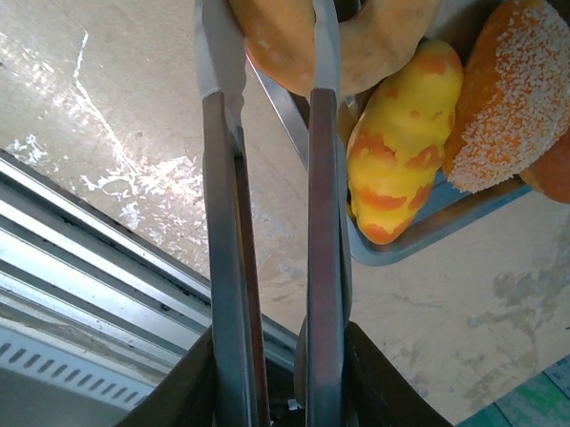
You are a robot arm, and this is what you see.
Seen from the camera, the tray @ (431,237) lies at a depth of 0.296 m.
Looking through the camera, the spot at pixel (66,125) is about 0.200 m away.
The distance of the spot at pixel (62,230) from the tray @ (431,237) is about 0.263 m.
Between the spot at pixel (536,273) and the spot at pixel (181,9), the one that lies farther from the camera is the spot at pixel (536,273).
